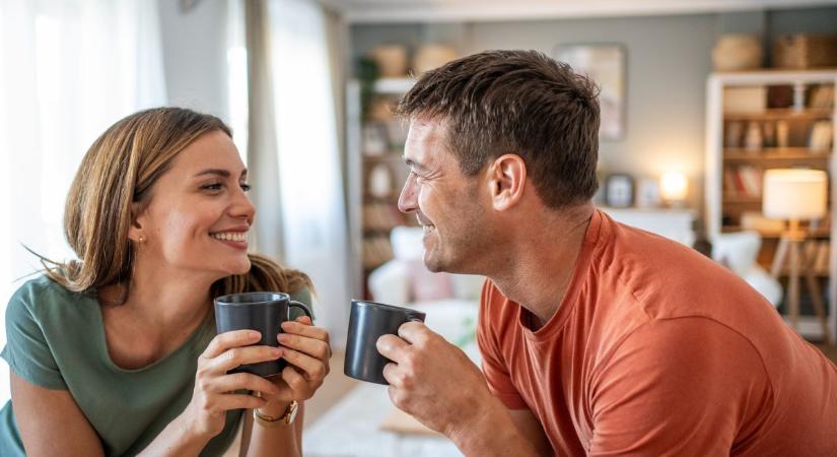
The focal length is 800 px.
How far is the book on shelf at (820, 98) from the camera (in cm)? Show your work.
Opposite edges: (808, 96), (834, 96)
Actual size ≈ 20.1 cm
Size in pixels = 834 − 808 = 26 px
Depth = focal length × actual size ÷ size in pixels = 800 × 20.1 ÷ 26 = 618.5 cm
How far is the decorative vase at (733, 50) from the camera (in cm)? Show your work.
Opposite edges: (711, 54), (762, 54)
Actual size ≈ 40.5 cm
Size in pixels = 762 − 711 = 51 px
Depth = focal length × actual size ÷ size in pixels = 800 × 40.5 ÷ 51 = 635.3 cm
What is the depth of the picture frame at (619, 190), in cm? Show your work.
Opposite edges: (619, 173), (619, 208)
Actual size ≈ 29.7 cm
Size in pixels = 208 − 173 = 35 px
Depth = focal length × actual size ÷ size in pixels = 800 × 29.7 ÷ 35 = 678.9 cm
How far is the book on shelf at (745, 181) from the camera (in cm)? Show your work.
Opposite edges: (723, 182), (761, 182)
Actual size ≈ 30.8 cm
Size in pixels = 761 − 723 = 38 px
Depth = focal length × actual size ÷ size in pixels = 800 × 30.8 ÷ 38 = 648.4 cm
